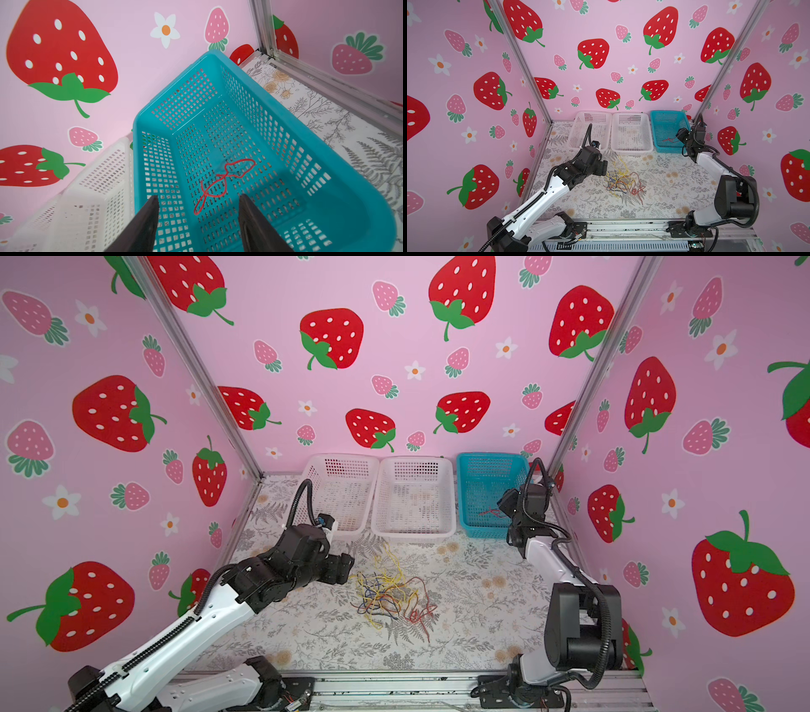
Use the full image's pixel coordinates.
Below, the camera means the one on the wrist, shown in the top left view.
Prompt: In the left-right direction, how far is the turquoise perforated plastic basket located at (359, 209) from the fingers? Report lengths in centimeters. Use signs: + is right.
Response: +13.2

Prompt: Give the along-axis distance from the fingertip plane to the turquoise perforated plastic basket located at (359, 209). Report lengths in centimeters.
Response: 1.0

